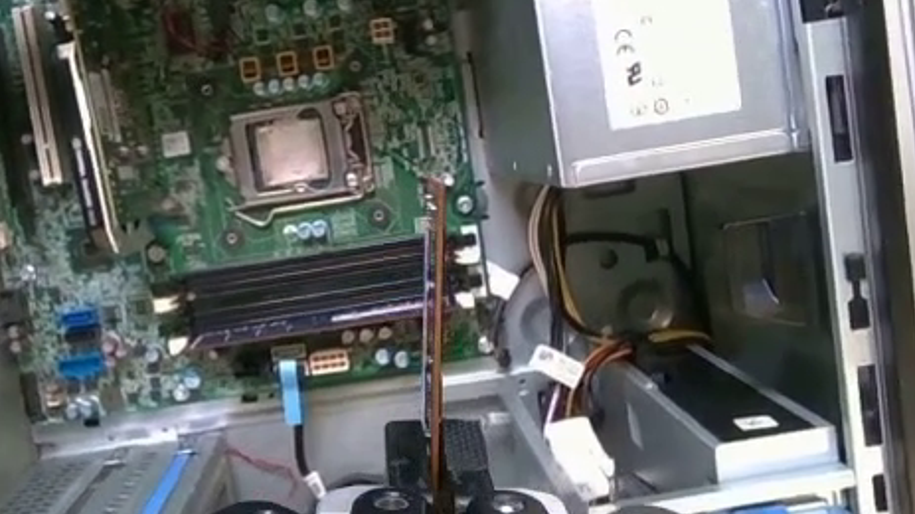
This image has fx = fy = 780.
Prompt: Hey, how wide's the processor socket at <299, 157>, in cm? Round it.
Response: Around 7 centimetres

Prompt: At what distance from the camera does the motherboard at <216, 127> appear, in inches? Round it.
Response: Around 15 inches

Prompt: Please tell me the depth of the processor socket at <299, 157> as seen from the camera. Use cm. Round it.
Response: Around 39 centimetres

